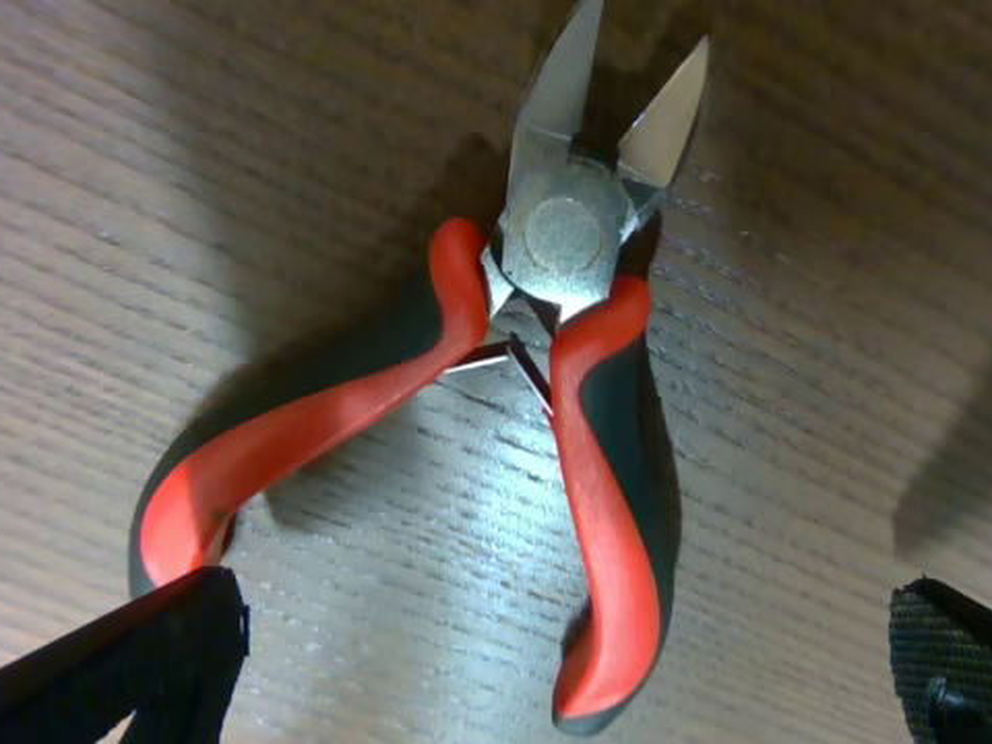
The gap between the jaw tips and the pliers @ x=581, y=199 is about 6 centimetres.
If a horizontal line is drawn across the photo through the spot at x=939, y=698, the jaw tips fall above it.
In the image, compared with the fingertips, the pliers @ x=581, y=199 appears higher.
